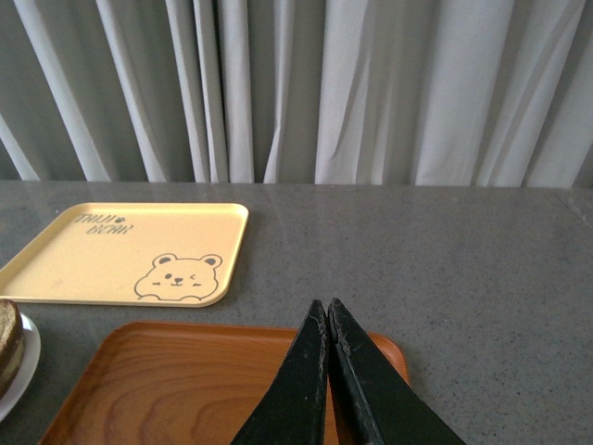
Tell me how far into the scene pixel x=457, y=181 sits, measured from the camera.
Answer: Approximately 64.5 cm.
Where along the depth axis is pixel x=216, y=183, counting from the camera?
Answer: Approximately 69.4 cm.
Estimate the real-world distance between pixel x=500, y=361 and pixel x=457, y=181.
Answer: Approximately 36.4 cm.
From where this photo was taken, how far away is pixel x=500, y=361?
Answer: Approximately 35.9 cm.
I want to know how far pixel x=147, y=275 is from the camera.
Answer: Approximately 47.6 cm.
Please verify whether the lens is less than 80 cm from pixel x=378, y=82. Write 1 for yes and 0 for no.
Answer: 1
